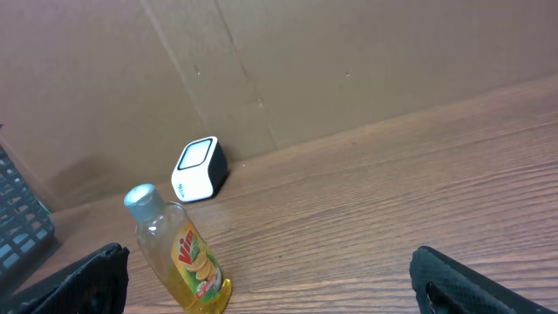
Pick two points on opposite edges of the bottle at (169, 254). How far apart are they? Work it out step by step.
Actual span ≈ 5.6 cm
Opposite edges: (151, 267), (199, 236)
Span in the image = √((199 − 151)² + (267 − 236)²) = 57 px
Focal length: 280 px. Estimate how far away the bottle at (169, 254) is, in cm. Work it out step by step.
Depth = focal length × actual span / span in the image = 280 × 5.6 / 57 = 27.5 cm
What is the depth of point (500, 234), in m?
0.275
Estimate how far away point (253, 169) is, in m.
0.617
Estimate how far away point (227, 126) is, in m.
0.658
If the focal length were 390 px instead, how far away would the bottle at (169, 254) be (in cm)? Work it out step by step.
Depth = focal length × actual span / span in the image = 390 × 5.6 / 57 = 38.3 cm
